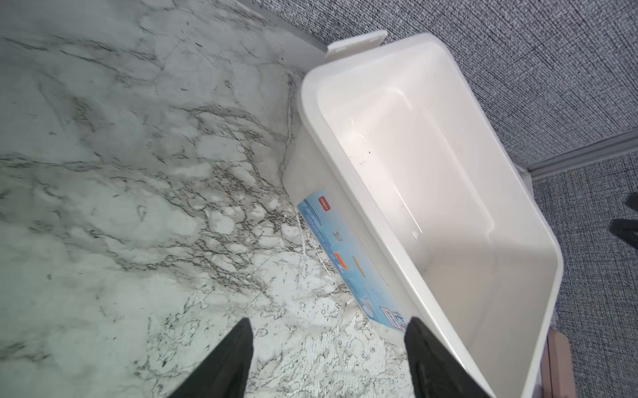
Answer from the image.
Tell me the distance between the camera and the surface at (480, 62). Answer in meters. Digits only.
0.462
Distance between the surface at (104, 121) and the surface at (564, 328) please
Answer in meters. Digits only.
1.041
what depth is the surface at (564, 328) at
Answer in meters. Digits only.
0.604
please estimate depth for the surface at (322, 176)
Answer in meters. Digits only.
0.210
